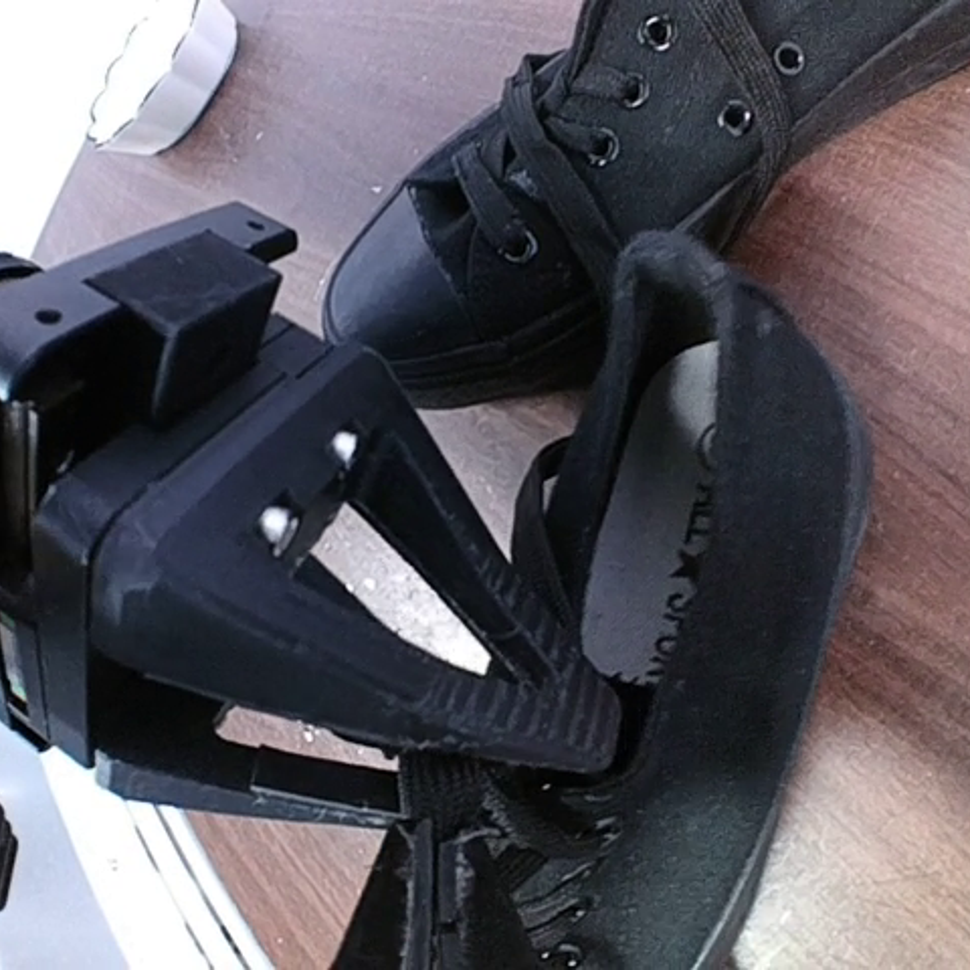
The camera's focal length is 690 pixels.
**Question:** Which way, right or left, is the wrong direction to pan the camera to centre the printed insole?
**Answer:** left

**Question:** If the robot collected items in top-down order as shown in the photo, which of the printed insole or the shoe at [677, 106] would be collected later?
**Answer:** the printed insole

